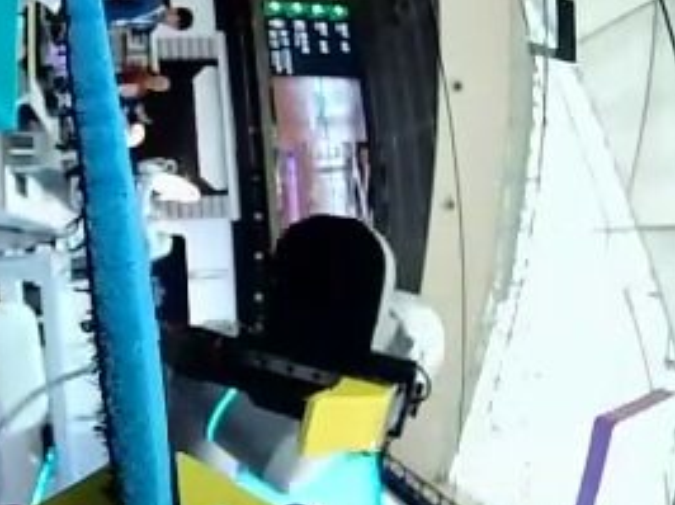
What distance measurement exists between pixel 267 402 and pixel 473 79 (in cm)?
613.7

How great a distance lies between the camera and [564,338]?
5359 millimetres

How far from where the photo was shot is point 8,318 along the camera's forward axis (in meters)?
1.212

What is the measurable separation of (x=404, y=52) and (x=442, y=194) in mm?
1917

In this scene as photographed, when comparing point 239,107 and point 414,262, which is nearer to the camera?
point 414,262

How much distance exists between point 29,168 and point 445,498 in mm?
5418

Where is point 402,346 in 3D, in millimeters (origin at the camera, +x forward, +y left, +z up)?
(358, -45, -62)

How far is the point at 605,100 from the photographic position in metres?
5.489

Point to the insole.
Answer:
[117, 265]

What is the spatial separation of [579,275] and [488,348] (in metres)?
1.380

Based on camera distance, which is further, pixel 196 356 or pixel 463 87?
pixel 463 87

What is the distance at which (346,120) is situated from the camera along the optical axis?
7528 mm

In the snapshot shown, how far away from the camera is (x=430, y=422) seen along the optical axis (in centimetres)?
633.6

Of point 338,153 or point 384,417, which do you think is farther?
point 338,153

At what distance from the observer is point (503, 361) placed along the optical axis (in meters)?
5.891

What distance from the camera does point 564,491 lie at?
460.4 cm

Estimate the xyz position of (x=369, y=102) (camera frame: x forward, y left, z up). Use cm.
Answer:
(749.6, -52.6, 209.6)

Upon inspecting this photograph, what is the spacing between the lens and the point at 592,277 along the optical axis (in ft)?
17.234
